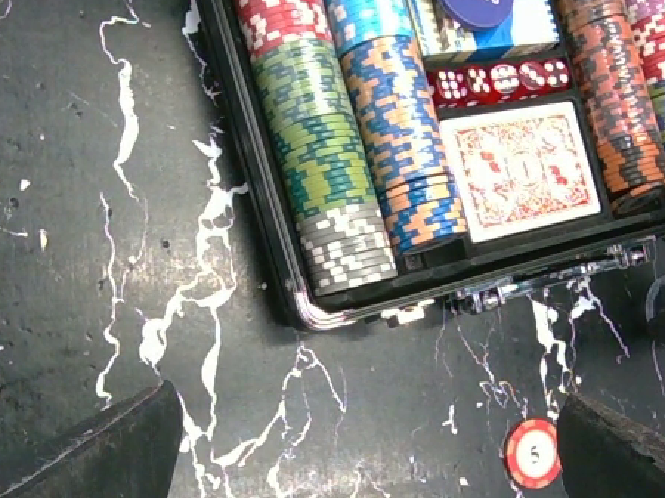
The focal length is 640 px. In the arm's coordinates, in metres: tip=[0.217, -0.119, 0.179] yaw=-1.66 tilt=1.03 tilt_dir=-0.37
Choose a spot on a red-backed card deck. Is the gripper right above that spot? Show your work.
Red-backed card deck: at (517, 157)
Where the gripper would land: (220, 396)
Gap right in the picture ≈ 0.148 m
Gap up in the picture ≈ 0.128 m
Picture right, in the arm's axes = (cos(yaw), sin(yaw)) = (cos(-1.66), sin(-1.66)) = (-0.089, -0.996)
Picture up, in the arm's axes = (-sin(yaw), cos(yaw)) = (0.996, -0.089)
Move = gap right × picture right + gap up × picture up = 0.148 × (-0.089, -0.996) + 0.128 × (0.996, -0.089) = (0.114, -0.159) m
Goal = tip + move = (0.217, -0.119) + (0.114, -0.159) = (0.331, -0.278) m
Distance to move = √(0.114² + (-0.159)²) = 0.196 m
Lined up (within 0.02 m)? 0.196 ≥ 0.02, so no
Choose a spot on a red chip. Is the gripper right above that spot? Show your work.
Red chip: at (531, 452)
Where the gripper would land: (220, 396)
Gap right in the picture ≈ 0.176 m
Gap up in the picture ≈ -0.032 m
Picture right, in the arm's axes = (cos(yaw), sin(yaw)) = (cos(-1.66), sin(-1.66)) = (-0.089, -0.996)
Picture up, in the arm's axes = (-sin(yaw), cos(yaw)) = (0.996, -0.089)
Move = gap right × picture right + gap up × picture up = 0.176 × (-0.089, -0.996) + (-0.032) × (0.996, -0.089) = (-0.048, -0.172) m
Goal = tip + move = (0.217, -0.119) + (-0.048, -0.172) = (0.169, -0.291) m
Distance to move = √((-0.048)² + (-0.172)²) = 0.179 m
Lined up (within 0.02 m)? 0.179 ≥ 0.02, so no
